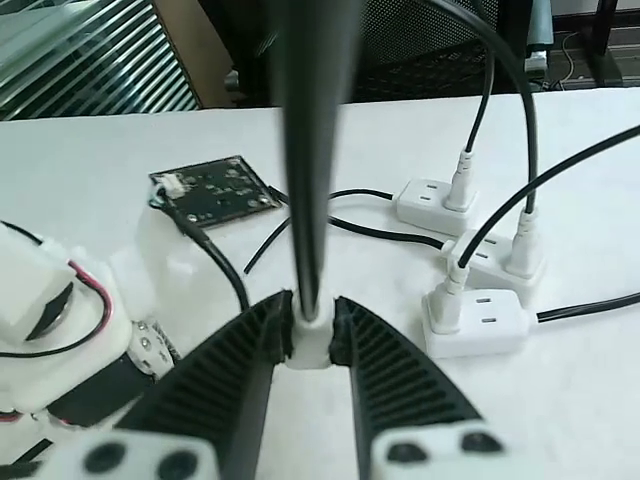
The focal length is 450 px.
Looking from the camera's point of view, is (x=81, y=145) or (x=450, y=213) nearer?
(x=450, y=213)

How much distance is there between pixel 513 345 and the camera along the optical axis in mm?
232

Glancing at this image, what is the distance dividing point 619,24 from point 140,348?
2.262 meters

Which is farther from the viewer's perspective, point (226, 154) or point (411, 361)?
point (226, 154)

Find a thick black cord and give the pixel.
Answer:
[305,149]

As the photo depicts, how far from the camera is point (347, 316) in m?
0.122

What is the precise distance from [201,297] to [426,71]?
1.640 ft

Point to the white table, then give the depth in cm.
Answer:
[559,420], 20.8 cm

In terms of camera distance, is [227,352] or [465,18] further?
[465,18]

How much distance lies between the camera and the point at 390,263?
0.291 m

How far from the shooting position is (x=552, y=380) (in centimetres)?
22.1

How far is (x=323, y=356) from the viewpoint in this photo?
0.126 metres

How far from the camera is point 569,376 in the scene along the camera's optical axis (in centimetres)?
22.1

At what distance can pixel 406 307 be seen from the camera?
0.266 meters

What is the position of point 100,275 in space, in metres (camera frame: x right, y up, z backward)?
(-0.086, -0.013, -0.171)

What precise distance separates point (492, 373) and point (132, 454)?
0.648 feet

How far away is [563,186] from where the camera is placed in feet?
1.021

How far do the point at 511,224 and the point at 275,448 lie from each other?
198 millimetres

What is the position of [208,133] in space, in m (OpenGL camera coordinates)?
(-0.121, 0.108, -0.456)

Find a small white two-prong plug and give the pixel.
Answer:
(309, 344)

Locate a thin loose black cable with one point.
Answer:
(385,234)
